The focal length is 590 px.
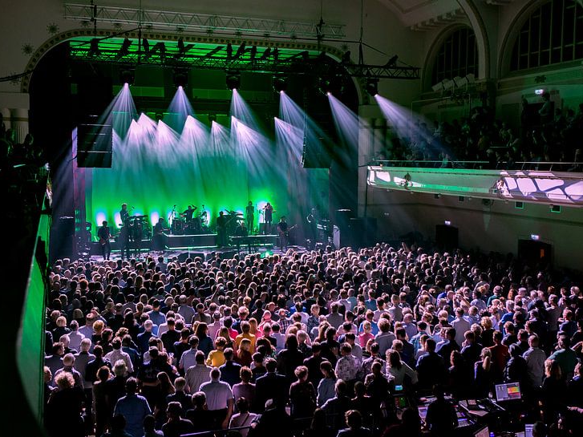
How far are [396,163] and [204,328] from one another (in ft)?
50.0

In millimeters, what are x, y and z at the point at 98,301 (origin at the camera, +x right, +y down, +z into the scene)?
(-3579, 1530, 11019)

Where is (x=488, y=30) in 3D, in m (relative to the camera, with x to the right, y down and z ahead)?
(6.88, -6.54, 20.61)

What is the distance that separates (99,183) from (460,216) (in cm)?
1522

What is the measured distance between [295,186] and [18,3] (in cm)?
1330

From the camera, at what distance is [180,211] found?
88.7ft

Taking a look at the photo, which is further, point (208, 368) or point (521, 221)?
point (521, 221)

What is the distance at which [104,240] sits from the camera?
66.0 feet

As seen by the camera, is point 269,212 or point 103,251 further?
point 269,212

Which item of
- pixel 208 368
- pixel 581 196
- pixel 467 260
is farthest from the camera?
pixel 467 260

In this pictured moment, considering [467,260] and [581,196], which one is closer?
[581,196]

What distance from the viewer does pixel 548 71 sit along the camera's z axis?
61.4 ft

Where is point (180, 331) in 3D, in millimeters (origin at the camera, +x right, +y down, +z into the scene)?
(-1593, 1628, 8555)

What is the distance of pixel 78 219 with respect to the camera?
71.0ft

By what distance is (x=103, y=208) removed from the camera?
2595cm

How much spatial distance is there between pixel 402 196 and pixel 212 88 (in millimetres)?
9260

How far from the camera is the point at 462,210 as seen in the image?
22.0 m

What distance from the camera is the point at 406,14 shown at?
937 inches

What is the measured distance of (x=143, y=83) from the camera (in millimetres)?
24450

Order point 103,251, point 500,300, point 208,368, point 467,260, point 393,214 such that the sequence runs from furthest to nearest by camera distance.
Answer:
point 393,214
point 103,251
point 467,260
point 500,300
point 208,368

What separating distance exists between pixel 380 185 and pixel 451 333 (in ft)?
49.6

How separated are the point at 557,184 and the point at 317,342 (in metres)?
9.03

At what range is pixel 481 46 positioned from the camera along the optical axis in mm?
20875
